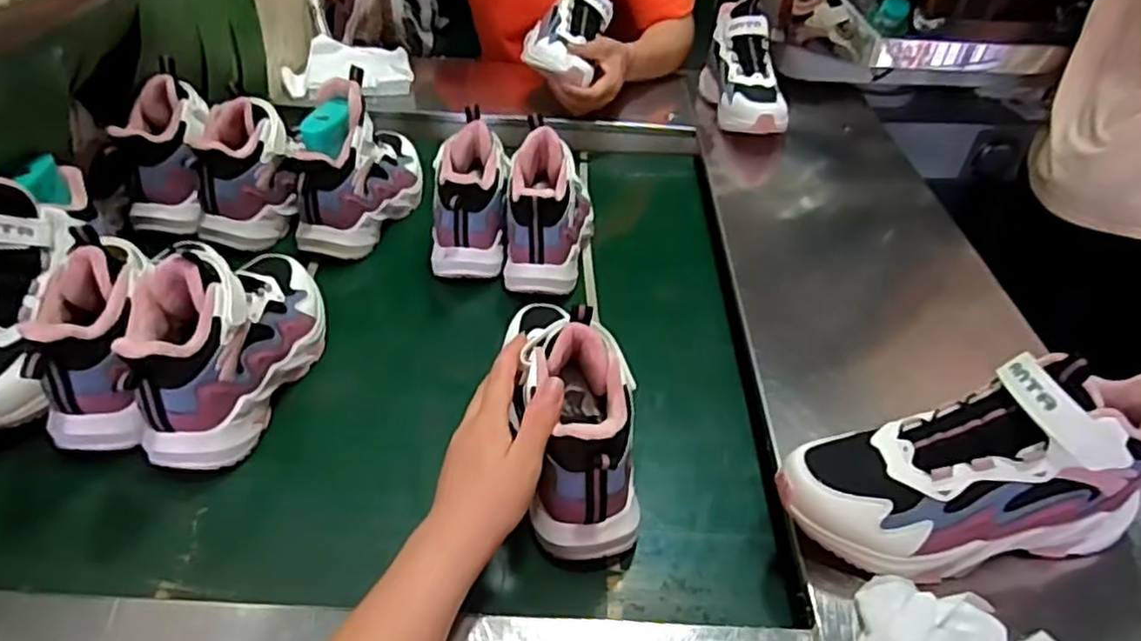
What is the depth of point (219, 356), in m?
0.551
